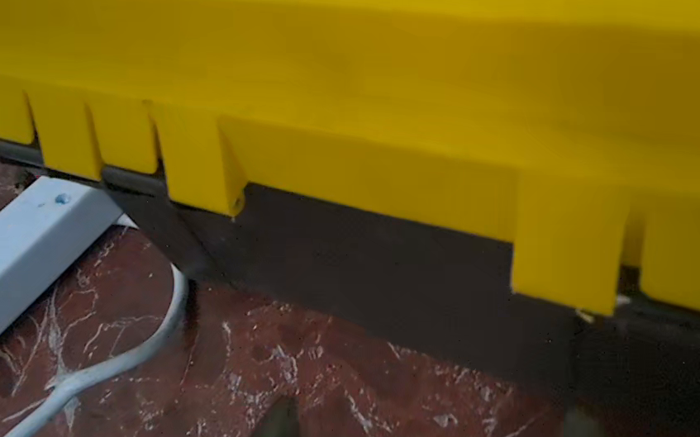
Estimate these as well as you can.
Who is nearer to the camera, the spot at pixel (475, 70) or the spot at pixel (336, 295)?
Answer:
the spot at pixel (475, 70)
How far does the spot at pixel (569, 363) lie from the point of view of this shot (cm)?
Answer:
around 19.6cm
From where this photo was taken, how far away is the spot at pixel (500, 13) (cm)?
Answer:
around 9.9cm
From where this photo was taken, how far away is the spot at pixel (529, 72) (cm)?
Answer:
around 10.2cm
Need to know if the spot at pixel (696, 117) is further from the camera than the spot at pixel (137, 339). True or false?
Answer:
false
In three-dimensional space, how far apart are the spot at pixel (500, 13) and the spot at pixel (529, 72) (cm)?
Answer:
around 1.2cm
